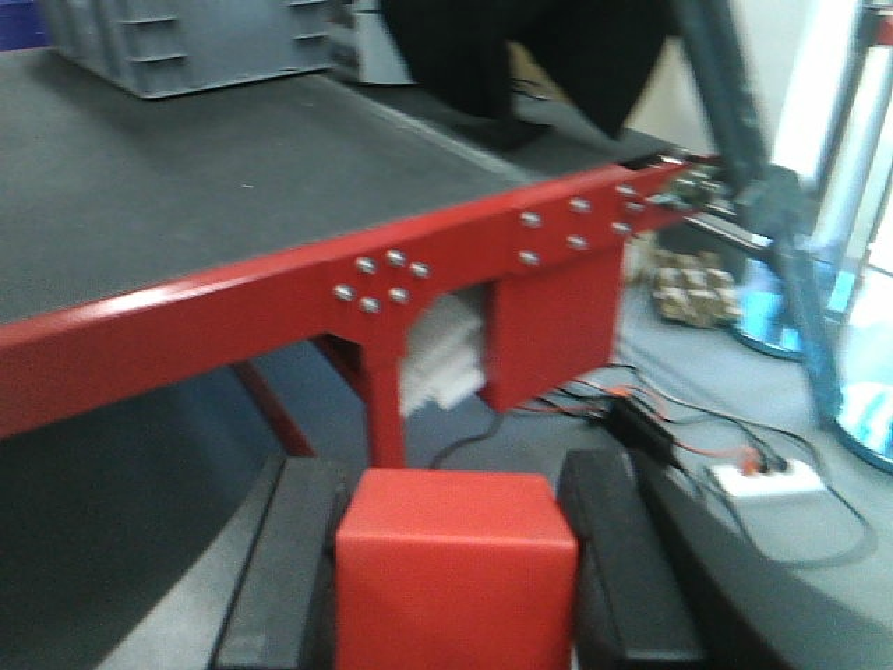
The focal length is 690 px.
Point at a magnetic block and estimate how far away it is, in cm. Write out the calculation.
Position in the image: (454, 566)
Endpoints: (335, 569), (575, 569)
Span in pixels = 575 − 335 = 240 px
Actual span ≈ 3.2 cm
Distance = focal length × actual span ÷ span in pixels = 690 × 3.2 ÷ 240 = 9.2 cm
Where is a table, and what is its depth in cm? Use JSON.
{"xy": [183, 328], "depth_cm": 66.6}
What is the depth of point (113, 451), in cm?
220.7
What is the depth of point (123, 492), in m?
2.070
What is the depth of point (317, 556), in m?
0.087
